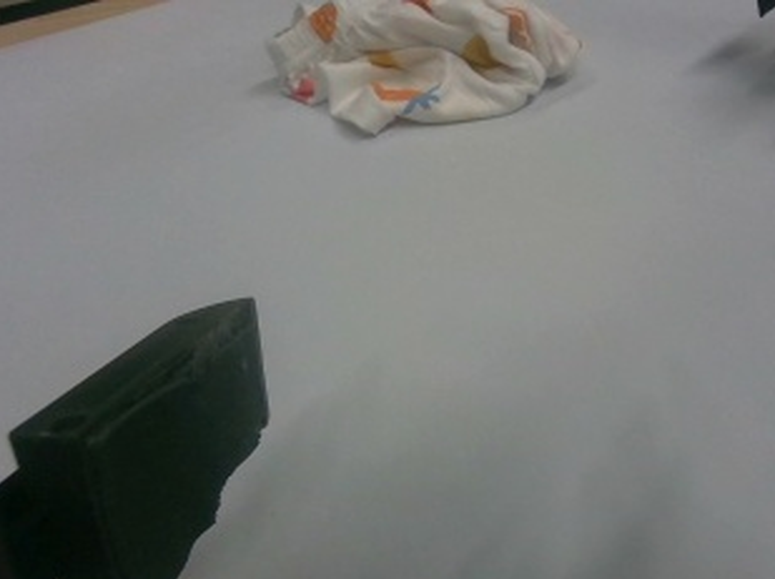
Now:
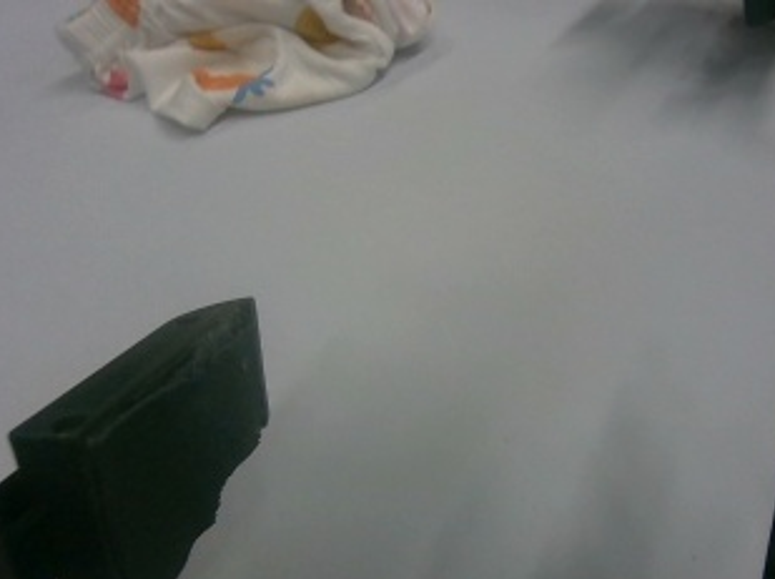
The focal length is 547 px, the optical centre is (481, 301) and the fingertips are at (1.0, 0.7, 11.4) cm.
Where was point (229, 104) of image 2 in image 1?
[398, 114]
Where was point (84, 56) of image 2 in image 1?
[282, 65]
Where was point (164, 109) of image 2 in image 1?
[343, 113]
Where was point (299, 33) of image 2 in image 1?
[465, 58]
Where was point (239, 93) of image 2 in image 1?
[409, 105]
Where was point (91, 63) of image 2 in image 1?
[287, 71]
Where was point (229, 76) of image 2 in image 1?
[400, 90]
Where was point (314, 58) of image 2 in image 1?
[476, 80]
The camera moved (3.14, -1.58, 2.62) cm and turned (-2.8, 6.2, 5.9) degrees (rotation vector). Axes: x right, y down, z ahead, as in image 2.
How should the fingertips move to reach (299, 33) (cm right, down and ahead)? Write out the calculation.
In image 1: (465, 58)
Lens distortion: small
With the camera's turn undone = (465, 58) rotated by (2.8, -6.2, -5.9) degrees = (377, 28)
Disparity in x = 377 − 299 = 78 px
Pixels from centre = 377 − 481 = -104 px
Depth = (focal length × move right − pixels from centre × move ahead) / disparity = (547 × 3.14 − (-104) × 2.62) / 78 = (1717.58 − (-272.48)) / 78 = 1990.06 / 78 = 25.5 cm
Right of the camera ≈ -8.6 cm
Down from the camera ≈ -12.6 cm
Offset = (right, down, depth) − fingertips = (-8.6, -12.6, 25.5) − (1.0, 0.7, 11.4) = (-9.6, -13.3, 14.1) cm
Between the fingers? no
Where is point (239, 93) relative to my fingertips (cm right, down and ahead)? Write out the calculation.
In image 1: (409, 105)
Lens distortion: small
With the camera's turn undone = (409, 105) rotated by (2.8, -6.2, -5.9) degrees = (324, 81)
Disparity in x = 324 − 239 = 85 px
Pixels from centre = 324 − 481 = -157 px
Depth = (focal length × move right − pixels from centre × move ahead) / disparity = (547 × 3.14 − (-157) × 2.62) / 85 = (1717.58 − (-411.34)) / 85 = 2128.92 / 85 = 25.0 cm
Right of the camera = (x − centre x) × depth / focal length = (239 − 481) × 25.0 / 547 = -11.1 cm
Down from the camera = (y − centre y) × depth / focal length = (93 − 301) × 25.0 / 547 = -9.5 cm
Offset = (right, down, depth) − fingertips = (-11.1, -9.5, 25.0) − (1.0, 0.7, 11.4) = (-12.1, -10.2, 13.6) cm
Between the fingers? no
